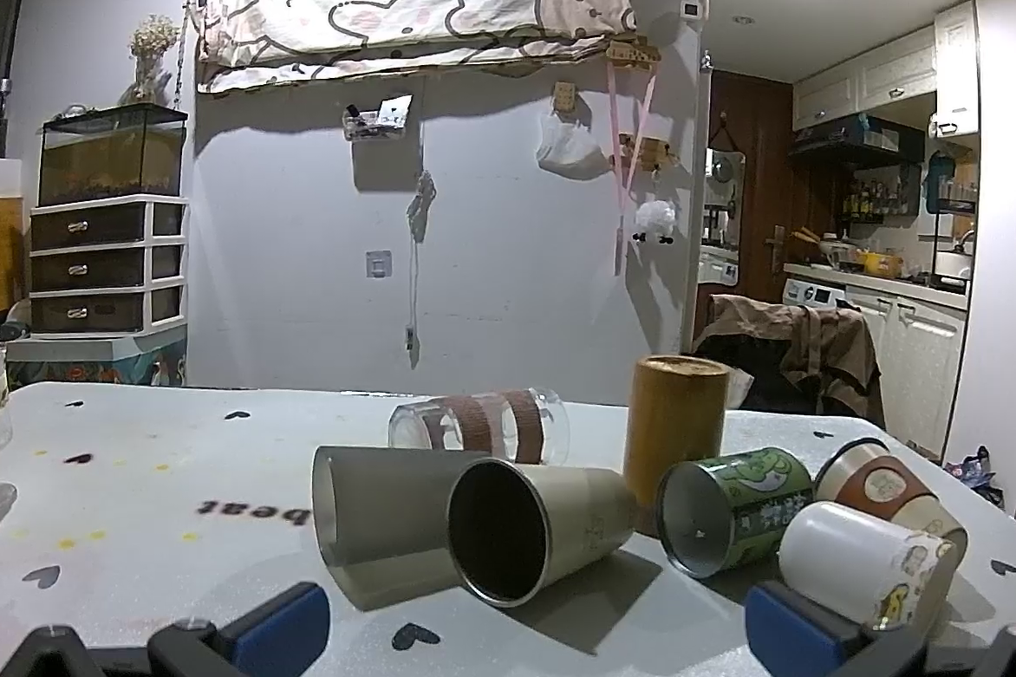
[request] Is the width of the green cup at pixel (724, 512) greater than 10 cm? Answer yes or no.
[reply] no
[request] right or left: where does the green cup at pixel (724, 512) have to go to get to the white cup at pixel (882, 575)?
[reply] right
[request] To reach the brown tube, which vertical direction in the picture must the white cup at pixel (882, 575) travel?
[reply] up
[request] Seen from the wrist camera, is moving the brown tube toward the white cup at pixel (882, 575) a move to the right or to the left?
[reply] right
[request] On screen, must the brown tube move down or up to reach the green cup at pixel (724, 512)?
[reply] down
